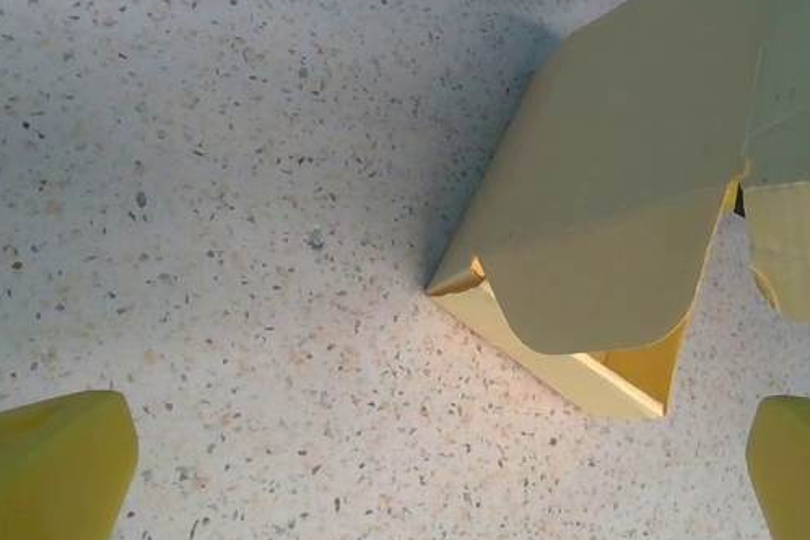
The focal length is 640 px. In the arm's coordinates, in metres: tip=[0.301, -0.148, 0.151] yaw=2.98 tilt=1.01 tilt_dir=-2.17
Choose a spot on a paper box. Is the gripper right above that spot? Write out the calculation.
Paper box: at (773, 72)
Where the gripper would land: (194, 441)
Error right in the image: about 0.103 m
Error up in the image: about 0.095 m
Image right, in the arm's axes = (cos(yaw), sin(yaw)) = (cos(2.98), sin(2.98)) = (-0.987, 0.161)
Image up, in the arm's axes = (-sin(yaw), cos(yaw)) = (-0.161, -0.987)
Move = error right * image right + error up * image up = 0.103 * (-0.987, 0.161) + 0.095 * (-0.161, -0.987) = (-0.117, -0.077) m
Goal = tip + move = (0.301, -0.148) + (-0.117, -0.077) = (0.184, -0.225) m
Distance to move = sqrt((-0.117)^2 + (-0.077)^2) = 0.140 m
Lined up (within 0.02 m)? 0.140 >= 0.02, so no
